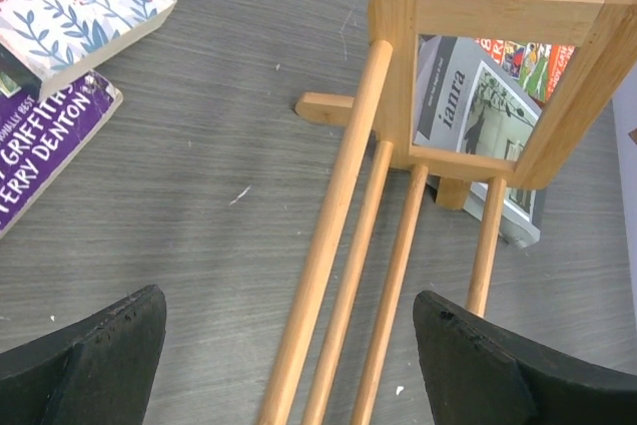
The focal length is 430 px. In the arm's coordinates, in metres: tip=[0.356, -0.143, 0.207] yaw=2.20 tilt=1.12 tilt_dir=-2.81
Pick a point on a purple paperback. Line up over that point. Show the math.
Purple paperback: at (28, 135)
Going straight down, the gripper lands at: (154, 302)
Offset right in the image: about -0.087 m
Offset up in the image: about 0.097 m
Image right, in the arm's axes = (cos(yaw), sin(yaw)) = (cos(2.20), sin(2.20)) = (-0.589, 0.808)
Image up, in the arm's axes = (-sin(yaw), cos(yaw)) = (-0.808, -0.589)
Move = offset right * image right + offset up * image up = -0.087 * (-0.589, 0.808) + 0.097 * (-0.808, -0.589) = (-0.027, -0.127) m
New position = tip + move = (0.356, -0.143) + (-0.027, -0.127) = (0.329, -0.270) m
Distance to move = sqrt((-0.027)^2 + (-0.127)^2) = 0.130 m
Lined up before moving (within 0.02 m)? 0.130 >= 0.02, so no
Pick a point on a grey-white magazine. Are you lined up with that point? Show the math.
Grey-white magazine: at (477, 113)
Going straight down, the gripper lands at: (154, 302)
Offset right in the image: about 0.315 m
Offset up in the image: about 0.204 m
Image right, in the arm's axes = (cos(yaw), sin(yaw)) = (cos(2.20), sin(2.20)) = (-0.589, 0.808)
Image up, in the arm's axes = (-sin(yaw), cos(yaw)) = (-0.808, -0.589)
Move = offset right * image right + offset up * image up = 0.315 * (-0.589, 0.808) + 0.204 * (-0.808, -0.589) = (-0.350, 0.134) m
New position = tip + move = (0.356, -0.143) + (-0.350, 0.134) = (0.006, -0.009) m
Distance to move = sqrt((-0.350)^2 + 0.134^2) = 0.375 m
Lined up (within 0.02 m)? 0.375 >= 0.02, so no
